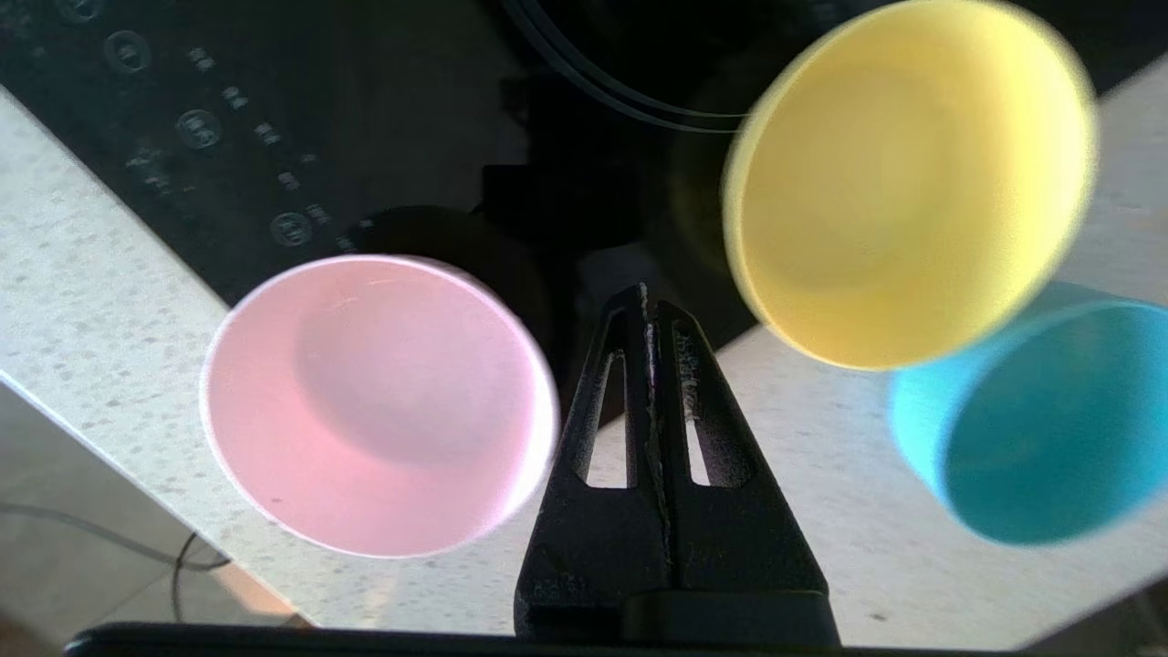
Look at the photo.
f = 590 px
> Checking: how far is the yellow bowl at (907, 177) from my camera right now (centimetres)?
It's 22.6 cm away.
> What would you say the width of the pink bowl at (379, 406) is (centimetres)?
I'd say 13.0 cm.
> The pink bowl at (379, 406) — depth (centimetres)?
Looks like 26.2 cm.
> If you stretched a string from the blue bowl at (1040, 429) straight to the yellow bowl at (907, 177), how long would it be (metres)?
About 0.152 m.
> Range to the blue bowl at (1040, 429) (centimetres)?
The blue bowl at (1040, 429) sits about 27.9 cm away.
